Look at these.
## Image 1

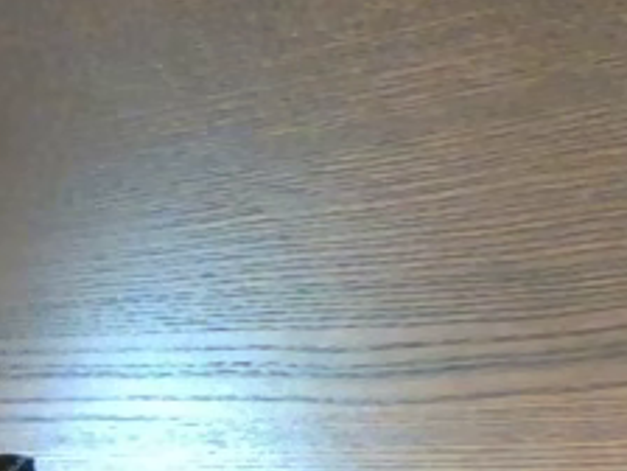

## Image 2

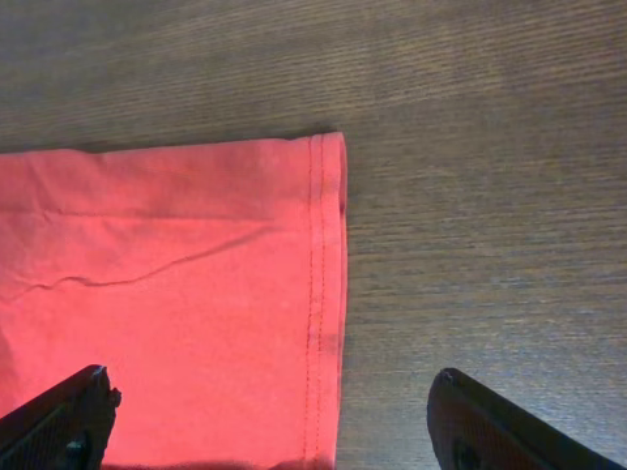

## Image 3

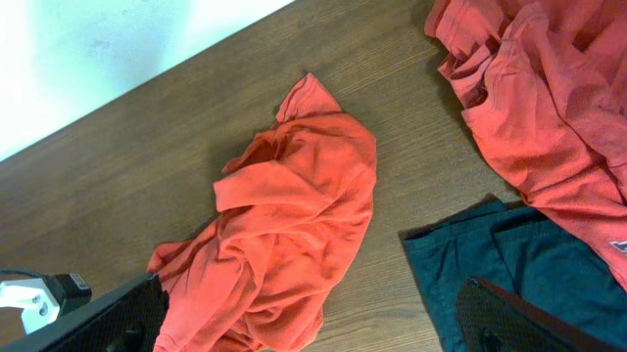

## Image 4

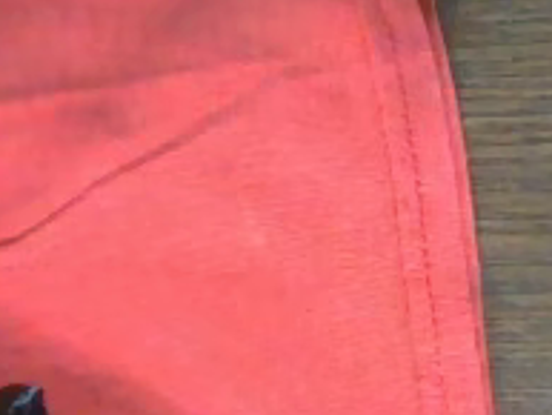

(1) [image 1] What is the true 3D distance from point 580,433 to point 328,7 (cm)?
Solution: Straight line: 14.4 centimeters.
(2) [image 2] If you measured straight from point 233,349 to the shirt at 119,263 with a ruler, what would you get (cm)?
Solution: Looks like 7.5 centimeters.
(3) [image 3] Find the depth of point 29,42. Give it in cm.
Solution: Maybe 33.5 centimeters.
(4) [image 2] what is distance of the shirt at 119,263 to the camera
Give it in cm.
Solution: It's roughly 21.3 centimeters from the lens.
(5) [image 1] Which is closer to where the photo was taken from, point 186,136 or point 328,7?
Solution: Point 328,7 is closer to the camera.
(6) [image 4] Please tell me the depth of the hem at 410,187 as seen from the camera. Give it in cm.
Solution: Close to 20.2 centimeters.
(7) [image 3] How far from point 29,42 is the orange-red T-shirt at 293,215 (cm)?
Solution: Close to 33.5 centimeters.
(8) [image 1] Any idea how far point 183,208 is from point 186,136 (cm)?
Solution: approx 2.5 centimeters
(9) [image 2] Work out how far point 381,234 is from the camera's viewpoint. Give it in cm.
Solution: Point 381,234 sits about 20.4 centimeters away.
